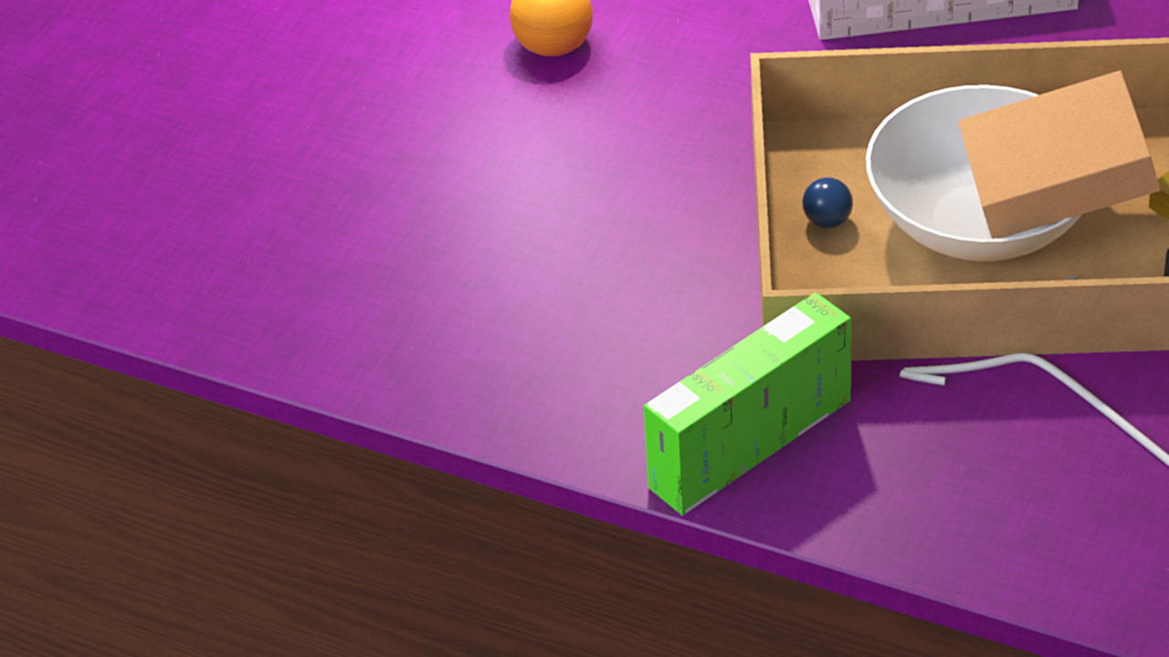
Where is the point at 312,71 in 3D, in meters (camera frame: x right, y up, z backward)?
(-0.245, 0.232, -2.774)

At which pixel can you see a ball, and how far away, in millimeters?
(827, 203), 2556 millimeters

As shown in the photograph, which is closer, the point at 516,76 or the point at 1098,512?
the point at 1098,512

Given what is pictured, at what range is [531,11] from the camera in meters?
2.726

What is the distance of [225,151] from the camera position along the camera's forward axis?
2702 mm

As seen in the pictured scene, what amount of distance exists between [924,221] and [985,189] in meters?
0.105

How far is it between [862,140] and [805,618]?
2.400ft

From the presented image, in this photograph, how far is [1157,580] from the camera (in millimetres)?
2298

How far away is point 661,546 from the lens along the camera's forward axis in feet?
10.854

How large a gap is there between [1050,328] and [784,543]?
0.964 ft

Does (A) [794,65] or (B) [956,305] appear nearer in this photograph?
(B) [956,305]

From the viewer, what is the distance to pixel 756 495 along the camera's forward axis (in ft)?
7.809

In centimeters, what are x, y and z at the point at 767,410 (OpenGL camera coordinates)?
(14.1, -6.3, -237.1)

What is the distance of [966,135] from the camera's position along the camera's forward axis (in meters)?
2.539

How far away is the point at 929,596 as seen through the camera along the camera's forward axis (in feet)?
7.547

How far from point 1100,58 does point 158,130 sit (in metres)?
0.827

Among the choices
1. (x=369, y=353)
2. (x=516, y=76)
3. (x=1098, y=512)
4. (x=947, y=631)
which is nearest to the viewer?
(x=1098, y=512)

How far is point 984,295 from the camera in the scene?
7.961 ft
